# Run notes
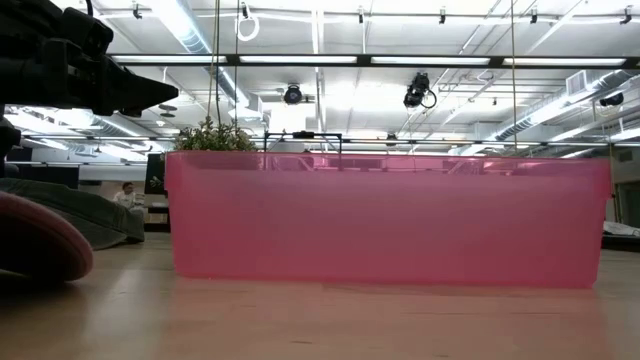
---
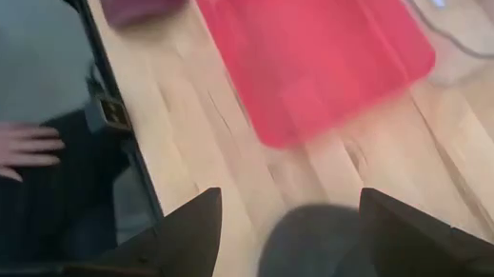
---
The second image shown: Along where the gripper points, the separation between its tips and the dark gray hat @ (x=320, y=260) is 0.168 m.
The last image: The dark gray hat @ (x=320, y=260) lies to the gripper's right.
